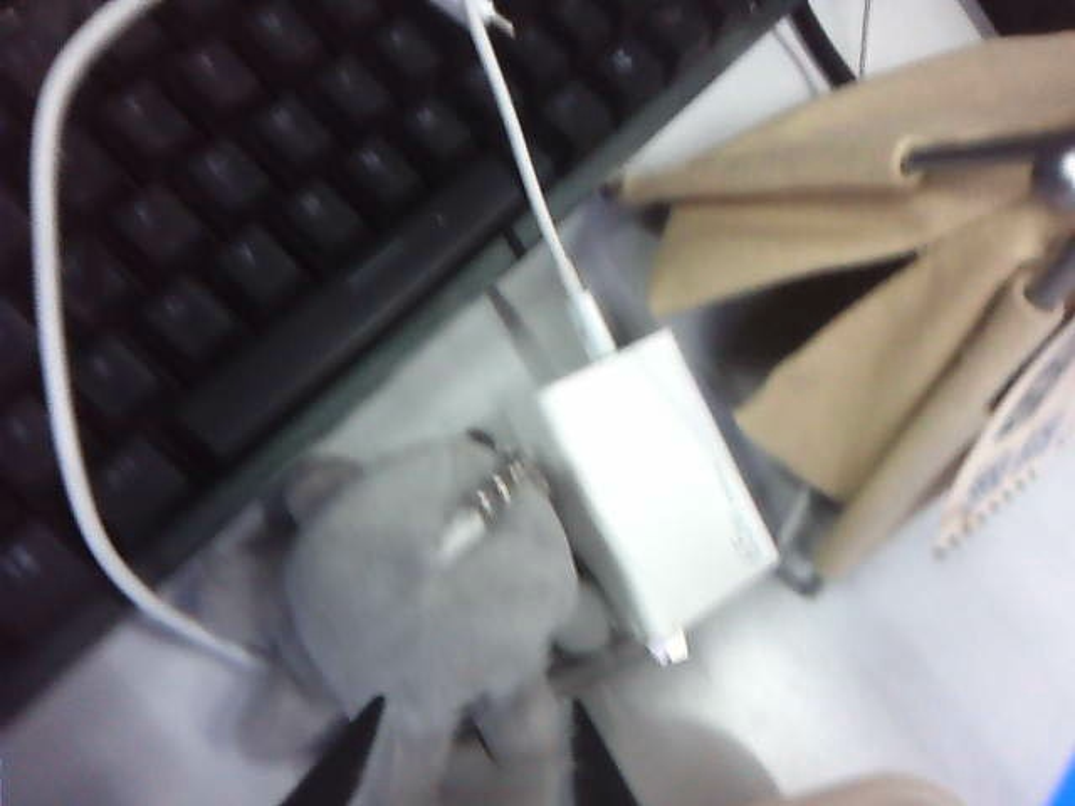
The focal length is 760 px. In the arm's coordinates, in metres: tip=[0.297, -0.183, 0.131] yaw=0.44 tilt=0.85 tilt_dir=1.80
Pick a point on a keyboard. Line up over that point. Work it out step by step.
Keyboard: pixel (293, 188)
Going straight down, the gripper lands at: (435, 693)
Gap right in the image ≈ -0.039 m
Gap up in the image ≈ 0.109 m
Image right, in the arm's axes = (cos(yaw), sin(yaw)) = (cos(0.44), sin(0.44)) = (0.905, 0.426)
Image up, in the arm's axes = (-sin(yaw), cos(yaw)) = (-0.426, 0.905)
Move = gap right × image right + gap up × image up = -0.039 × (0.905, 0.426) + 0.109 × (-0.426, 0.905) = (-0.082, 0.082) m
Goal = tip + move = (0.297, -0.183) + (-0.082, 0.082) = (0.215, -0.101) m
Length of the move = √((-0.082)² + 0.082²) = 0.116 m
Lined up already (within 0.02 m)? 0.116 ≥ 0.02, so no
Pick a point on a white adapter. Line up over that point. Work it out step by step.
White adapter: pixel (659, 512)
Going straight down, the gripper lands at: (435, 693)
Gap right in the image ≈ 0.055 m
Gap up in the image ≈ 0.041 m
Image right, in the arm's axes = (cos(yaw), sin(yaw)) = (cos(0.44), sin(0.44)) = (0.905, 0.426)
Image up, in the arm's axes = (-sin(yaw), cos(yaw)) = (-0.426, 0.905)
Move = gap right × image right + gap up × image up = 0.055 × (0.905, 0.426) + 0.041 × (-0.426, 0.905) = (0.032, 0.061) m
Goal = tip + move = (0.297, -0.183) + (0.032, 0.061) = (0.329, -0.122) m
Length of the move = √(0.032² + 0.061²) = 0.069 m
Lined up already (within 0.02 m)? 0.069 ≥ 0.02, so no
